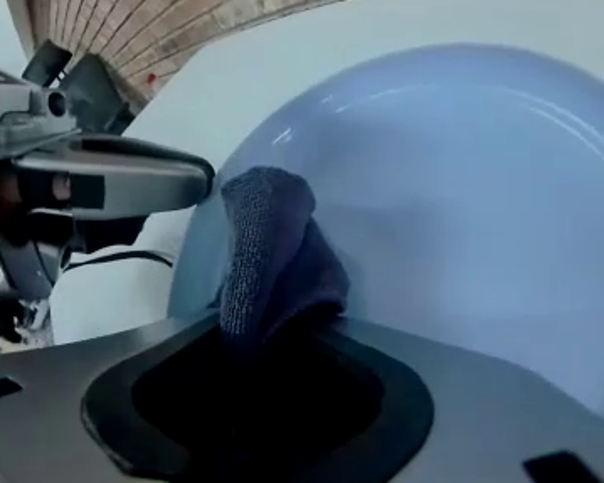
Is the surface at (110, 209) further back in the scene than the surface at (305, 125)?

no

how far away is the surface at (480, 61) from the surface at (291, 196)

~5.3 inches

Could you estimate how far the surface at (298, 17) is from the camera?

~12.3 inches

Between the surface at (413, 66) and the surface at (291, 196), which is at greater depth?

the surface at (413, 66)

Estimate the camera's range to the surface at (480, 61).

~4.3 inches

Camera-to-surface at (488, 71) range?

~4.3 inches

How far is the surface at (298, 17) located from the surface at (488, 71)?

~13.8 inches

